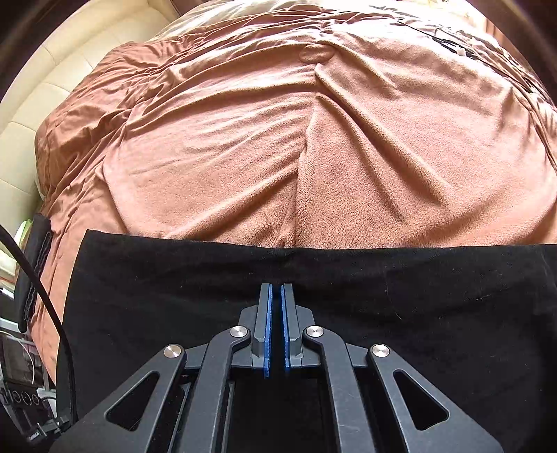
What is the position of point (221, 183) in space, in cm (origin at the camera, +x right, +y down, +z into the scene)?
(-4.8, -4.6, 19.0)

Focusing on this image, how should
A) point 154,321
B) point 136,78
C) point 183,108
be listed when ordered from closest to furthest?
point 154,321
point 183,108
point 136,78

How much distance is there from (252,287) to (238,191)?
8.2 cm

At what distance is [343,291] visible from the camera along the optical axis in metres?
0.13

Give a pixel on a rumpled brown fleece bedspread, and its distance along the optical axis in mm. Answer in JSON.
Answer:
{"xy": [313, 146], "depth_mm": 172}

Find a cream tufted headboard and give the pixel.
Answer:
(45, 87)

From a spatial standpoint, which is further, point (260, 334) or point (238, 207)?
point (238, 207)

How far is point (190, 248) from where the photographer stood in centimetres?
15.2

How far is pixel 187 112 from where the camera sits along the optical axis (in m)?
0.26

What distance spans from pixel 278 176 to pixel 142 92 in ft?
1.43

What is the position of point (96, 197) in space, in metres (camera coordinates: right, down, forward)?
(-0.287, -0.061, 0.258)

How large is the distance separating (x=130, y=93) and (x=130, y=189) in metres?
0.34

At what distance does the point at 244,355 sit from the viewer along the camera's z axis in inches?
2.76

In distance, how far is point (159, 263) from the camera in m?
0.15

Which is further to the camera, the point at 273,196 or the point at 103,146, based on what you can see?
the point at 103,146

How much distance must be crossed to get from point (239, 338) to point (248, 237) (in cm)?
9.6

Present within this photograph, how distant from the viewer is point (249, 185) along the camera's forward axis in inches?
6.93

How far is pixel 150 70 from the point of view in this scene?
0.39 m

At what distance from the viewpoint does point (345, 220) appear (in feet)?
0.48
